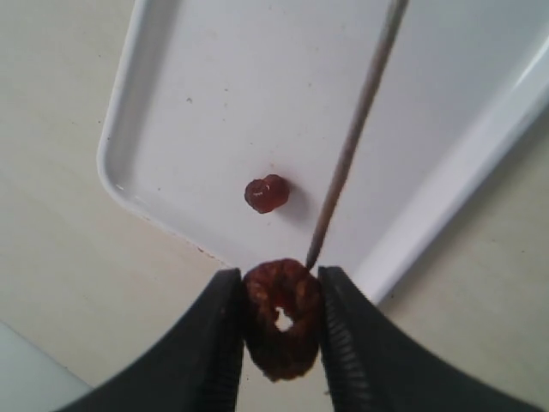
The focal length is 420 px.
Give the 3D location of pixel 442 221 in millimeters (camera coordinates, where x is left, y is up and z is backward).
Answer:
(-87, -18, -218)

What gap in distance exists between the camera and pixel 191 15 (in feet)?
0.719

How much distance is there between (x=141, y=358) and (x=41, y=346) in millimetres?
377

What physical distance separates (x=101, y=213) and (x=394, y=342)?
26.0 centimetres

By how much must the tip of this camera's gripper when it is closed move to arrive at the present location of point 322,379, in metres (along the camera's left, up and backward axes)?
(-0.032, -0.102, -0.177)

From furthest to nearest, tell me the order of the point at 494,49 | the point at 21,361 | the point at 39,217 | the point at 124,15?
1. the point at 21,361
2. the point at 39,217
3. the point at 124,15
4. the point at 494,49

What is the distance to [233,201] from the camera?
0.256 meters

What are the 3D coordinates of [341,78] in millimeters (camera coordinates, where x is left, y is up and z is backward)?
(-34, 53, -209)

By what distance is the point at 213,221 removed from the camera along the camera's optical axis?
0.878ft

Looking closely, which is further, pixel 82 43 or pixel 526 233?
pixel 82 43

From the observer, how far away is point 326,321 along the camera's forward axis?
103 mm

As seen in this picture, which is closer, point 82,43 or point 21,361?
point 82,43

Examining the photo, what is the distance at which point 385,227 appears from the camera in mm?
234

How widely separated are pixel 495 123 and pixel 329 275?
13.4 centimetres

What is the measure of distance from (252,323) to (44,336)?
1.142 feet

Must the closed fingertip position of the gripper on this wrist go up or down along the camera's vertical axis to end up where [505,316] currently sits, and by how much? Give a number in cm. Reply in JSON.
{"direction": "down", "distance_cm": 3.9}

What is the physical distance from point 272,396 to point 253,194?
17.7cm

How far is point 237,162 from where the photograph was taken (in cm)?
24.5

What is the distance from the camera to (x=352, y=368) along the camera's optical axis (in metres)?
0.077

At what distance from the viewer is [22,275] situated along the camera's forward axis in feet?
1.147

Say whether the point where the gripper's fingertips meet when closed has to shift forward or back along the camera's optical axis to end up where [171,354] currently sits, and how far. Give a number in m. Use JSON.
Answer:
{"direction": "back", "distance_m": 0.044}

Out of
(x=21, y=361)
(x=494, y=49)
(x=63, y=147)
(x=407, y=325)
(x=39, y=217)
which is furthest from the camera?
(x=21, y=361)

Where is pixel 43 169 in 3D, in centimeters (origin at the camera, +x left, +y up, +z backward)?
(15.9, 1.2, -29.5)

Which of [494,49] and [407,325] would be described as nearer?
[494,49]

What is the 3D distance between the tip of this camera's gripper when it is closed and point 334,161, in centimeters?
12.1

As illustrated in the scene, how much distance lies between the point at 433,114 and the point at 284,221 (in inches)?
4.01

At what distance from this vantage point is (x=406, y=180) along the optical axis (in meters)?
0.220
